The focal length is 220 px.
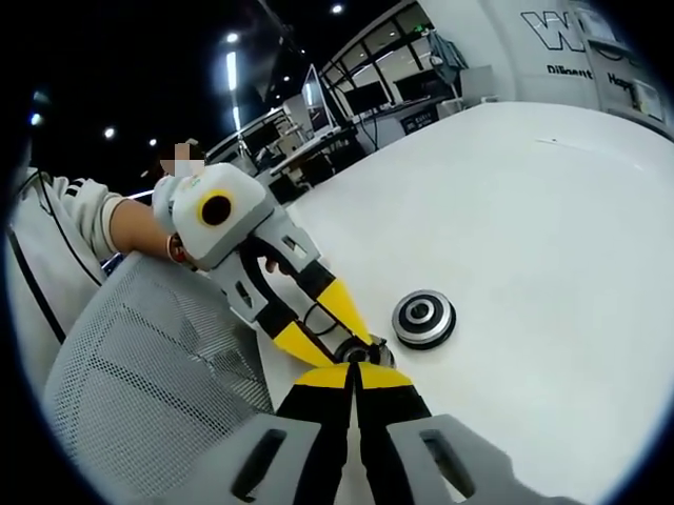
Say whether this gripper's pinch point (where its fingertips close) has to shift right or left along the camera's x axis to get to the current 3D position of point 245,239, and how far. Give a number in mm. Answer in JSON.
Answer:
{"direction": "left", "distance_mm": 86}

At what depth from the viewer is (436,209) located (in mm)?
254

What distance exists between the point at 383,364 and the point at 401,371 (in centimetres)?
1.8

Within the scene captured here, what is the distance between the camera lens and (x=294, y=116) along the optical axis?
13.771ft

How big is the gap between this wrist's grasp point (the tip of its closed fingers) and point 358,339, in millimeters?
22

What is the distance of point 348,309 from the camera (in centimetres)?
14.1

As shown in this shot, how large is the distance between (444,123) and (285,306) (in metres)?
0.765

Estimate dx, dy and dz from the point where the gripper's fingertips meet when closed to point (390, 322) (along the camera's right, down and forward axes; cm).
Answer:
(3.0, -1.1, 4.3)

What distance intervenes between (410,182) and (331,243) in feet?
0.558

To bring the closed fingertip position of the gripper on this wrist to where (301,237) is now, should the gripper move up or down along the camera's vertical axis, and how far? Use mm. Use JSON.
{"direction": "up", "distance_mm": 78}

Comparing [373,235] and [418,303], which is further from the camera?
[373,235]

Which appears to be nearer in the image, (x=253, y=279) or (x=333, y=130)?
(x=253, y=279)

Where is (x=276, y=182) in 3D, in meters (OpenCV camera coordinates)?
(-1.168, -1.270, 3.458)

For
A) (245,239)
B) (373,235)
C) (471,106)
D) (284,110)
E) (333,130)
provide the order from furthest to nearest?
(284,110) → (471,106) → (333,130) → (373,235) → (245,239)

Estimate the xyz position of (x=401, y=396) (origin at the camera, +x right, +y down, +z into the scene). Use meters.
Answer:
(0.021, 0.051, 0.070)

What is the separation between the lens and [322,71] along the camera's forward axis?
3.605m

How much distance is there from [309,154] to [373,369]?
690 millimetres

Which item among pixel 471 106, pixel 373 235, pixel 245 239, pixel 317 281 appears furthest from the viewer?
pixel 471 106

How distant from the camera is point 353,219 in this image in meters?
0.337

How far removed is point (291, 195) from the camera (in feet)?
11.883

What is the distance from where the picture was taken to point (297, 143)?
3.958 m

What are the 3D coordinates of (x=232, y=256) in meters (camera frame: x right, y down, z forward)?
(-0.093, -0.002, 0.166)

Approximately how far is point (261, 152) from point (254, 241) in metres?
3.733

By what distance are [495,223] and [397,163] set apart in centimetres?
31.9

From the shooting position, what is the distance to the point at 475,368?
10.8 centimetres

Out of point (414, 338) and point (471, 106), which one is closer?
point (414, 338)

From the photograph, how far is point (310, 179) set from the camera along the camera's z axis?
11.375 ft
